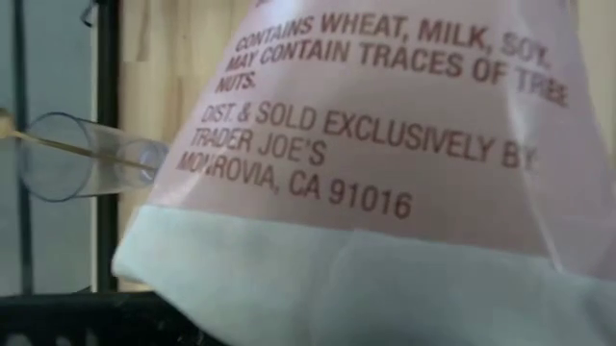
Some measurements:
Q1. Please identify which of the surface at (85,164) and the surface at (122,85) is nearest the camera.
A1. surface at (85,164)

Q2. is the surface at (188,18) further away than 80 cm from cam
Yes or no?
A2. no

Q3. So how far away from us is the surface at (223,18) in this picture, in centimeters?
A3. 41.4

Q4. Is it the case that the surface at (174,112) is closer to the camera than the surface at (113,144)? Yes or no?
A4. no

